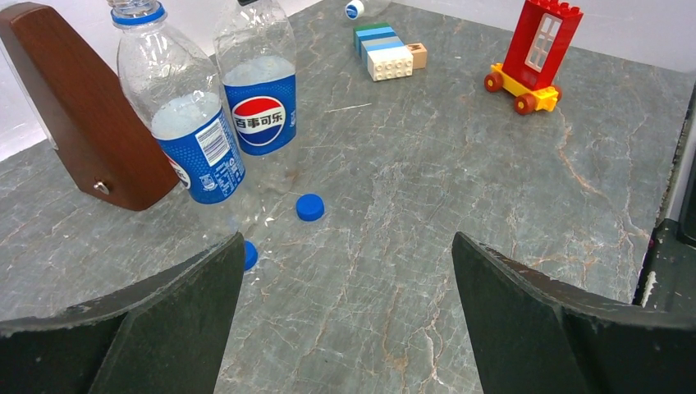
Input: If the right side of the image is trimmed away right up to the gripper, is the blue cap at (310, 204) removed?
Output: No.
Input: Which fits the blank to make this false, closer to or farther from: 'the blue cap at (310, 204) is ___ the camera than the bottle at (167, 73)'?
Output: Closer to.
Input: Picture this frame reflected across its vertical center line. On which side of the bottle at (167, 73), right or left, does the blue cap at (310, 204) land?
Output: Left.
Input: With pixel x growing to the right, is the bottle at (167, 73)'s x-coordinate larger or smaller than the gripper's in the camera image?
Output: Smaller.
